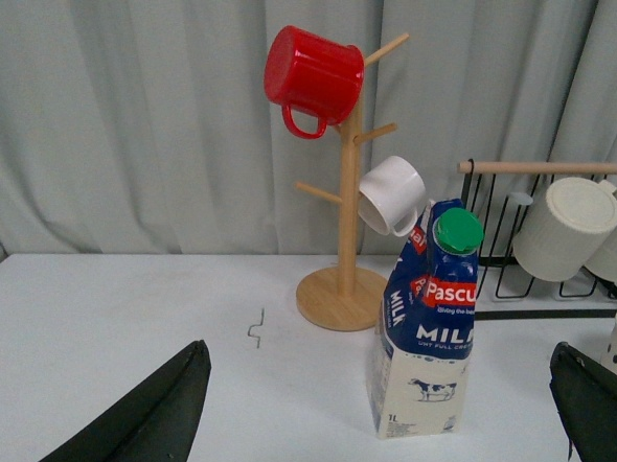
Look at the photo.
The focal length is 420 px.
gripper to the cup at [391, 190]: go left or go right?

right

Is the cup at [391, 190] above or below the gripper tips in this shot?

Above.

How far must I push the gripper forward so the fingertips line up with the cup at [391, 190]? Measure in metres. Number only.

0.360

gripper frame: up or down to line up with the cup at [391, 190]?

down

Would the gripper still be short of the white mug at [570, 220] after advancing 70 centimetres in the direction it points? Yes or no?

No.

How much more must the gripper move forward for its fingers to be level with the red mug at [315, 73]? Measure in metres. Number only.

0.303

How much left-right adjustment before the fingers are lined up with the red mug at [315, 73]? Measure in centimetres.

left 2.5

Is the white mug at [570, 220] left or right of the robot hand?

right

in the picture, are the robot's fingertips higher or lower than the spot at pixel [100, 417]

Higher.

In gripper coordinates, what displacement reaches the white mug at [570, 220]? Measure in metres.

right 0.227 / down 0.106 / forward 0.300

